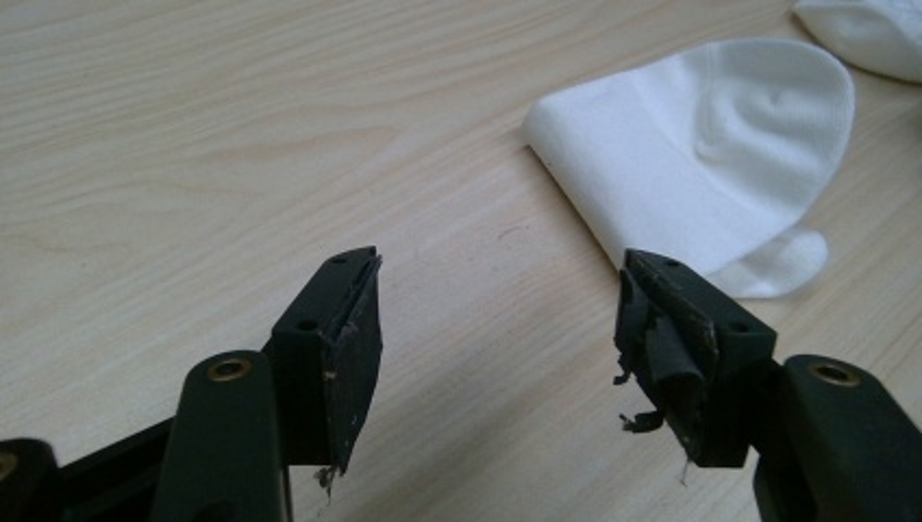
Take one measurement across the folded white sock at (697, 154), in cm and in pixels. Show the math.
True size: about 9.8 cm
Endpoints: (525, 121), (830, 181)
Size in pixels = sqrt((830 - 525)^2 + (181 - 121)^2) = 311 px
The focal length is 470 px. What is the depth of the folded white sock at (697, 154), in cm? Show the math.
Distance from the camera = focal length * true size / size in pixels = 470 * 9.8 / 311 = 14.8 cm
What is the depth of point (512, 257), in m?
0.152
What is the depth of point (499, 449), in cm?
12.0
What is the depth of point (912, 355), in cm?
15.1
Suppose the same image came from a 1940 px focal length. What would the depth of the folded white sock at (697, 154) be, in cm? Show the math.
Distance from the camera = focal length * true size / size in pixels = 1940 * 9.8 / 311 = 61.1 cm
